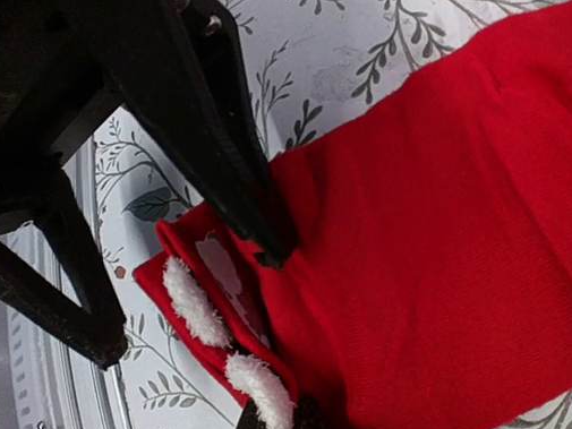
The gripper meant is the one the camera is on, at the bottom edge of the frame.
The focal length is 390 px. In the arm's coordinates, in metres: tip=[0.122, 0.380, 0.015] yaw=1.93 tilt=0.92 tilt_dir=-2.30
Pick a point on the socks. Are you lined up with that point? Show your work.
Socks: at (458, 228)
Where the gripper would land, going straight down: (296, 407)
Gap right in the image: about 0.050 m
Gap up in the image: about 0.041 m
Image right, in the arm's axes = (cos(yaw), sin(yaw)) = (cos(1.93), sin(1.93)) = (-0.352, 0.936)
Image up, in the arm's axes = (-sin(yaw), cos(yaw)) = (-0.936, -0.352)
Move = gap right * image right + gap up * image up = 0.050 * (-0.352, 0.936) + 0.041 * (-0.936, -0.352) = (-0.056, 0.032) m
Target = tip + move = (0.122, 0.380) + (-0.056, 0.032) = (0.066, 0.412) m
Length of the move = sqrt((-0.056)^2 + 0.032^2) = 0.064 m
Lined up (within 0.02 m)? 0.064 >= 0.02, so no
